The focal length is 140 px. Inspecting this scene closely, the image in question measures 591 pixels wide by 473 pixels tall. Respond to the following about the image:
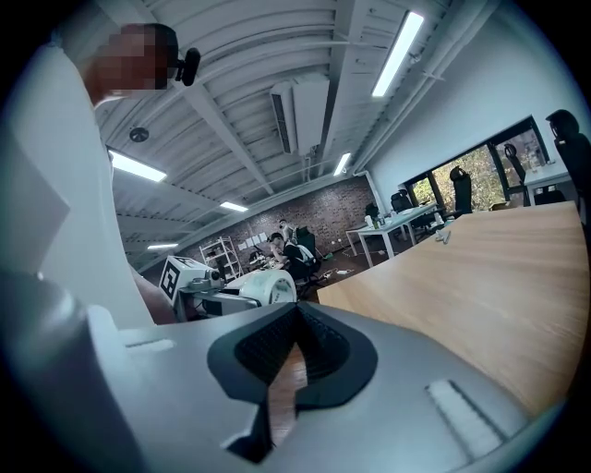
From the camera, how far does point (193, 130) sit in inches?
54.18

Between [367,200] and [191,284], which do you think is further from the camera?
[367,200]

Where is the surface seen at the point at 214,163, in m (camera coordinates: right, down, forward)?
(-1.530, -1.347, 2.217)

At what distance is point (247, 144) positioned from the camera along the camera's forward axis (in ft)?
6.991

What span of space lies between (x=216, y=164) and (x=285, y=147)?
1.356 metres

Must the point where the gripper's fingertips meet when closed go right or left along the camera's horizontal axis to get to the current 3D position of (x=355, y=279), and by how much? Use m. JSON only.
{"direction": "right", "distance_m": 0.288}

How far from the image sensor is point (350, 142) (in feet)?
9.894

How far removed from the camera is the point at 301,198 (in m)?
4.226

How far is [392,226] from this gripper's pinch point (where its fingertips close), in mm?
1759

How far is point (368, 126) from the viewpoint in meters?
2.464

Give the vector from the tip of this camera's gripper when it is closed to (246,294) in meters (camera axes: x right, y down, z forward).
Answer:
(-0.061, 0.026, 0.066)

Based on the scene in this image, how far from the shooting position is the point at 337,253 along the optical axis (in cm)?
404.0

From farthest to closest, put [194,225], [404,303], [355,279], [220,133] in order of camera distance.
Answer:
[194,225], [220,133], [355,279], [404,303]

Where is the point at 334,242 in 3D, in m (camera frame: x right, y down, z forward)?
(1.152, 0.221, 4.151)

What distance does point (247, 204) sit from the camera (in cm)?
416.0

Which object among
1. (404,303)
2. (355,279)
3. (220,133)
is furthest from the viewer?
(220,133)

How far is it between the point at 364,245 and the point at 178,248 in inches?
220.45

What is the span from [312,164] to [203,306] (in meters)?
3.881

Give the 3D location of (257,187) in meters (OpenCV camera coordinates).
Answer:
(-1.028, -1.228, 3.448)

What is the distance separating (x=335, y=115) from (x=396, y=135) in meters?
1.840

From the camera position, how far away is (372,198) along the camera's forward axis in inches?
161.55

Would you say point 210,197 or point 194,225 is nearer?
point 210,197

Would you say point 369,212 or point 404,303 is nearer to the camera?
point 404,303

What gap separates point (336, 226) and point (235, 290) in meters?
4.176

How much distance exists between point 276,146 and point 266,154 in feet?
0.916

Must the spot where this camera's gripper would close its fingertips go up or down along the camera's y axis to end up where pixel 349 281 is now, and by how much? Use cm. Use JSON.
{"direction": "down", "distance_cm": 16.7}

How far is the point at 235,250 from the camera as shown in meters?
4.172
